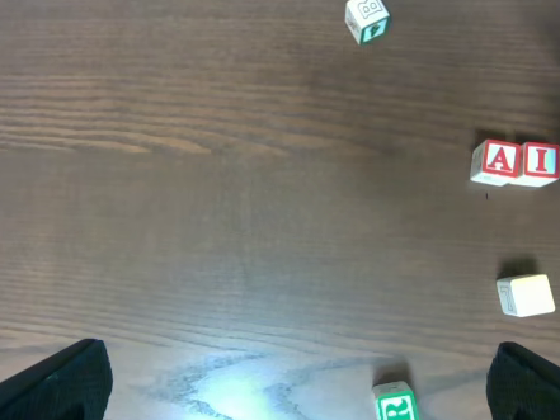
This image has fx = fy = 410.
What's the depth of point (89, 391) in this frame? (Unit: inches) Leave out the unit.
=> 3.5
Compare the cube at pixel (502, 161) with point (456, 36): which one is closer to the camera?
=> cube at pixel (502, 161)
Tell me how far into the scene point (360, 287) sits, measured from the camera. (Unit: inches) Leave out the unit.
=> 14.3
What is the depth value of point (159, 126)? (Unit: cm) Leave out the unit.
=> 40.7
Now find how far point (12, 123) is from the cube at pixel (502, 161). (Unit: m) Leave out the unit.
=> 0.465
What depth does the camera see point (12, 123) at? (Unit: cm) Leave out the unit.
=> 42.3
